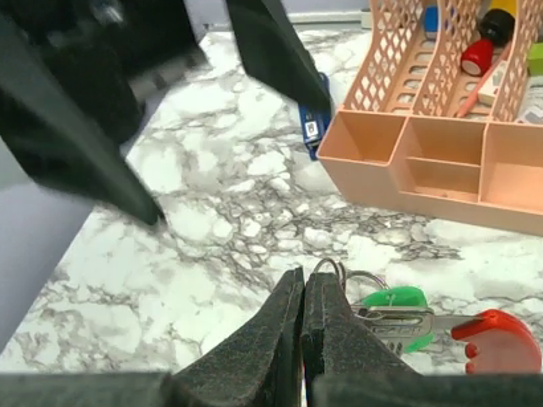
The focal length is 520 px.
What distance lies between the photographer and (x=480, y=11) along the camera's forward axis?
635 mm

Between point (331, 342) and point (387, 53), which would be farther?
point (387, 53)

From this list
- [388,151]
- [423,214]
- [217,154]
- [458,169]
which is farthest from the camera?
[217,154]

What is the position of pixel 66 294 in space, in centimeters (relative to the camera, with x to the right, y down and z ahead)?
(-27.4, 12.4, 73.3)

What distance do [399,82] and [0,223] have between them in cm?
56.6

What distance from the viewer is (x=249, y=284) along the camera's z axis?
60.1cm

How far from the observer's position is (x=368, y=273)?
1.765 ft

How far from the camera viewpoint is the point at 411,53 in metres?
0.673

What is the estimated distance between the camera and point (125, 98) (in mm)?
265

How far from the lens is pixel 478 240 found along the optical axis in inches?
19.66

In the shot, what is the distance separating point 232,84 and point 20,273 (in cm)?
41.2

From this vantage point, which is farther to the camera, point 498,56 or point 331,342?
point 498,56

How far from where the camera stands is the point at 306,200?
0.629m

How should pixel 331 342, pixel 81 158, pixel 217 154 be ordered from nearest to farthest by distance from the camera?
pixel 331 342 → pixel 81 158 → pixel 217 154

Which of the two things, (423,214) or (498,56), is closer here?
(423,214)

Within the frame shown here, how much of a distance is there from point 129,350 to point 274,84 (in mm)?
468

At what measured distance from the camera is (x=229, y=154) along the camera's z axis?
736 mm

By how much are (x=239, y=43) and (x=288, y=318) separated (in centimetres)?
19.3

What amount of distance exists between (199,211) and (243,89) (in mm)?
214

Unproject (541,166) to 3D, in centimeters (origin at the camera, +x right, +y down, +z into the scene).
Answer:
(26.0, -3.6, 47.9)

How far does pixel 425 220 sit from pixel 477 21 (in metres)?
0.279

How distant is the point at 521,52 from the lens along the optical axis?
0.524 metres

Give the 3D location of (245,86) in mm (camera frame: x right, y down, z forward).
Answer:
(-37, -176, 804)
